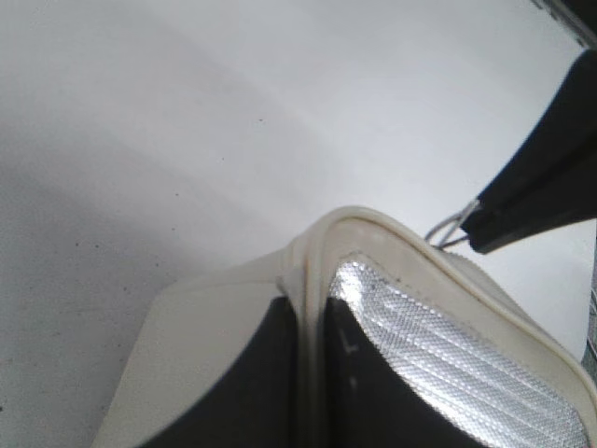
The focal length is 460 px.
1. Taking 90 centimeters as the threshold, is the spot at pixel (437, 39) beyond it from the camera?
No
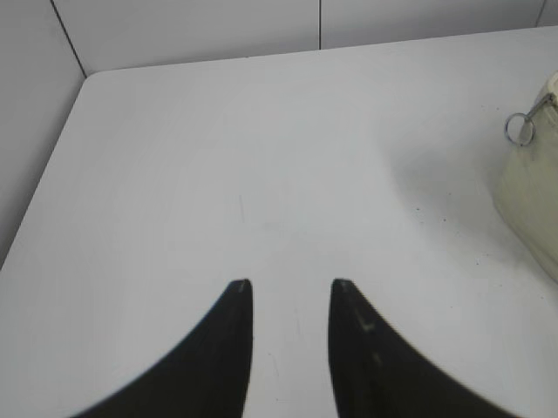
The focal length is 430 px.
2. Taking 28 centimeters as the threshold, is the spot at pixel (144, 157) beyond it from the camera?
Yes
